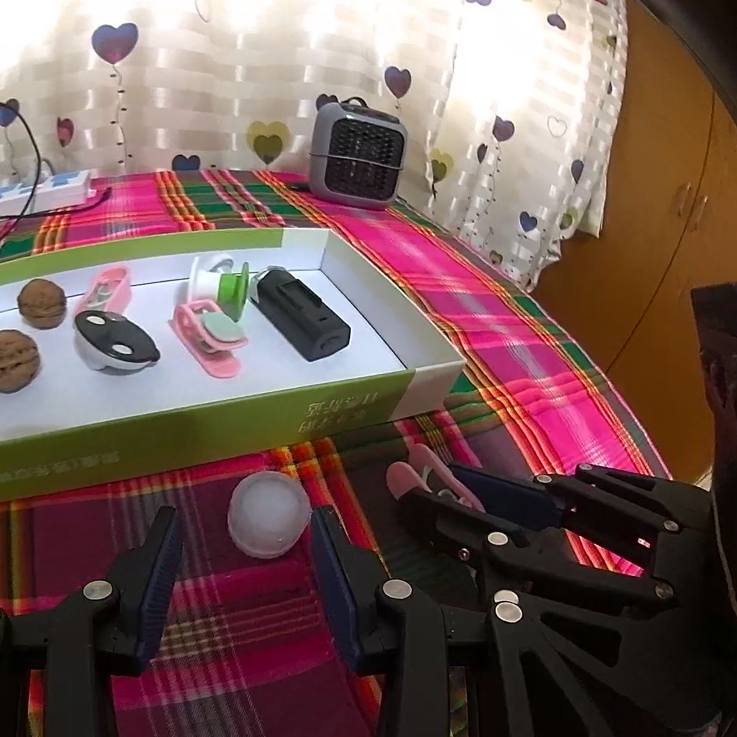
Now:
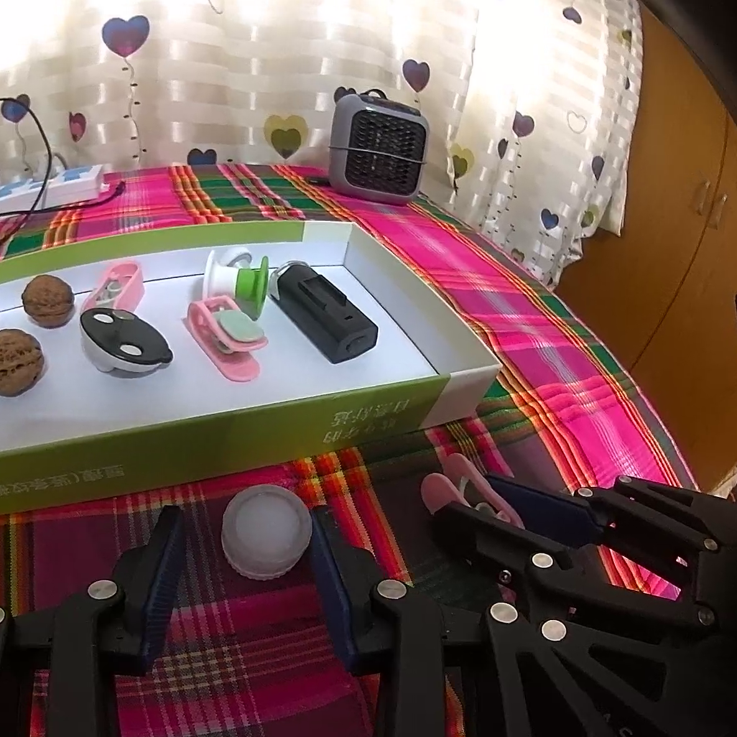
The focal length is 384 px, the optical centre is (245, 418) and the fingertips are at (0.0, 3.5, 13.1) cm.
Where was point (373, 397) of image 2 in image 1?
[343, 390]
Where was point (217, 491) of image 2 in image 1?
[204, 477]
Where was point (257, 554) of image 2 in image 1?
[256, 536]
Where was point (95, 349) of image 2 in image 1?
[89, 349]
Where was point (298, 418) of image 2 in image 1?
[275, 409]
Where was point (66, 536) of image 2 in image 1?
[65, 521]
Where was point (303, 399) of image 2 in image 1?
[279, 392]
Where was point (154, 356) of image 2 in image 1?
[143, 354]
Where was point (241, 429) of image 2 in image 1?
[222, 420]
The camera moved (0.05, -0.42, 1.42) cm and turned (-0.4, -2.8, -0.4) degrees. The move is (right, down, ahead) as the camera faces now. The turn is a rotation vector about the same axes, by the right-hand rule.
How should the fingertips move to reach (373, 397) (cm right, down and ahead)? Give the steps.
Same point in image 1: (343, 390)
Lens distortion: small
Without the rotation = (343, 390) rotated by (0.4, 2.8, 0.4) degrees = (364, 388)
Shift in x = 364 - 373 = -9 px, too small to triangulate
Estimated depth ≈ 12.6 cm
Right of the camera ≈ 4.4 cm
Down from the camera ≈ -0.7 cm
From the fingertips = (right, down, depth) - fingertips = (4.4, -0.7, 12.6) - (0.0, 3.5, 13.1) = (4.4, -4.2, -0.5) cm
Between the fingers? no
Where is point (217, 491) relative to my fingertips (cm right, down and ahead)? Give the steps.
Same point in image 1: (204, 477)
Lens distortion: small
Without the rotation = (204, 477) rotated by (0.4, 2.8, 0.4) degrees = (223, 474)
Shift in y = 474 - 491 = -17 px
Pixels from centre = 474 - 418 = 56 px
Depth = (focal length · move down - pixels from centre · move ahead) / shift = (384 · (-0.42) - 56 · 1.42) / (-17) = (-161.28 - 79.52) / (-17) = -240.8 / (-17) = 14.2 cm
Right of the camera = (x - centre x) · depth / focal length = (217 - 245) · 14.2 / 384 = -1.0 cm
Down from the camera = (y - centre y) · depth / focal length = (491 - 418) · 14.2 / 384 = 2.7 cm
From the fingertips = (right, down, depth) - fingertips = (-1.0, 2.7, 14.2) - (0.0, 3.5, 13.1) = (-1.0, -0.8, 1.1) cm
Between the fingers? maybe
